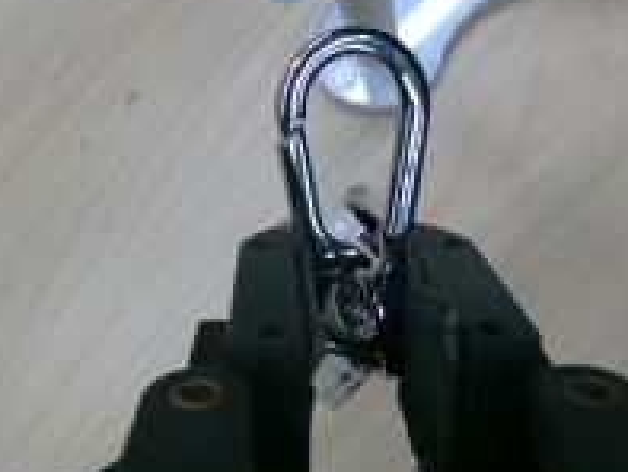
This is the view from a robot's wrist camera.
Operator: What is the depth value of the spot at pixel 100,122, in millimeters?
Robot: 336 mm
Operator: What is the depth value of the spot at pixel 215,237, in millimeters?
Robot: 326 mm
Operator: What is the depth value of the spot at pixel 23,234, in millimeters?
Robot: 341 mm
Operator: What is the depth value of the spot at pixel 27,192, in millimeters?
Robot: 341 mm
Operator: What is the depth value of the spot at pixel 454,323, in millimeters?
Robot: 80 mm
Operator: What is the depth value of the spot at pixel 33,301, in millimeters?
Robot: 339 mm
